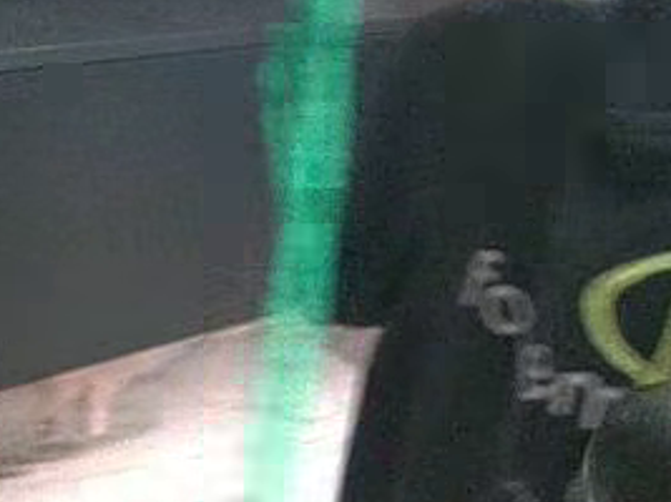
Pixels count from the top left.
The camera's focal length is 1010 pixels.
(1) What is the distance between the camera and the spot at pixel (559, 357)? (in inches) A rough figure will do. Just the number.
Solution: 18
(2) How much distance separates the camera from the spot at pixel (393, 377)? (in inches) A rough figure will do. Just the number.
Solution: 22
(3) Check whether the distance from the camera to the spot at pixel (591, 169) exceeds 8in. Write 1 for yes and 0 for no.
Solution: 1
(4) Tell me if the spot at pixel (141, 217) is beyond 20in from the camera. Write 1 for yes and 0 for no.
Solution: 1
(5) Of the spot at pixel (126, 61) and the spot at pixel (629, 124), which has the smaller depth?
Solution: spot at pixel (629, 124)
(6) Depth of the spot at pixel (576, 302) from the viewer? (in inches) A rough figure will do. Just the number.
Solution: 18
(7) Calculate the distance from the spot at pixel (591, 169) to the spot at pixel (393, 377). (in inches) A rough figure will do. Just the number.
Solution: 7
